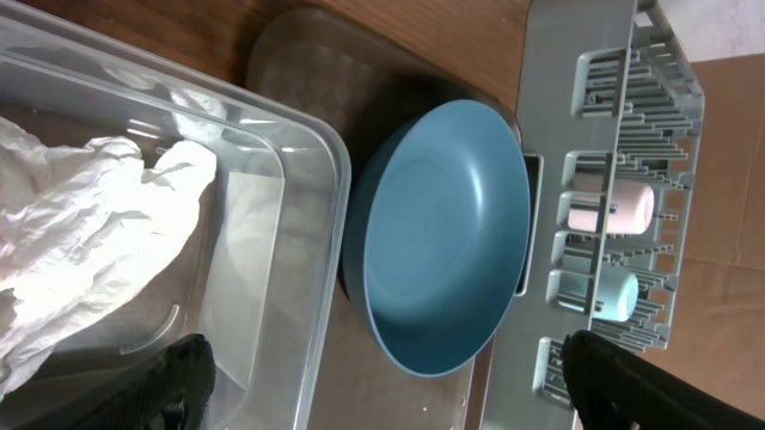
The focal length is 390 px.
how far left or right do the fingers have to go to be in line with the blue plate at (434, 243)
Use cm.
4.3 right
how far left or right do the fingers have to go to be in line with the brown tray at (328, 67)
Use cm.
3.5 left
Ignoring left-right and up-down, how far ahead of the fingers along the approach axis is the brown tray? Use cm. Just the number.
18.8
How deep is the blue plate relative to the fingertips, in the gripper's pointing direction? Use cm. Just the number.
22.2
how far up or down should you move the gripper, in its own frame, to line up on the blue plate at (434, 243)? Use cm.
9.7 down
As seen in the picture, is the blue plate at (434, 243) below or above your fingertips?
above
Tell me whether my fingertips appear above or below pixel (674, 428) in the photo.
above
